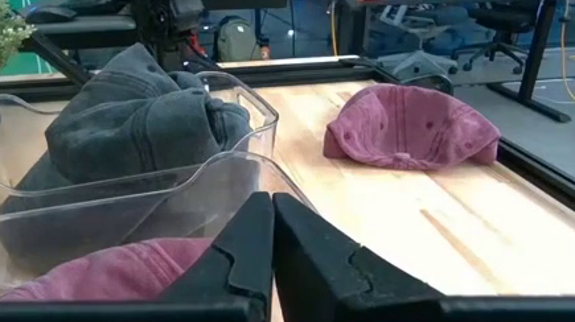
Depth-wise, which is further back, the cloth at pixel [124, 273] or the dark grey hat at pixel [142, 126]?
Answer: dark grey hat
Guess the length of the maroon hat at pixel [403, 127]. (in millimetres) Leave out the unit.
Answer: 178
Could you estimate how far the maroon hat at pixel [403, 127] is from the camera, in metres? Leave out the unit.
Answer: 0.516
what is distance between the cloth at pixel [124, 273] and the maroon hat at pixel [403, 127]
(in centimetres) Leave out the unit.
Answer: 38.7
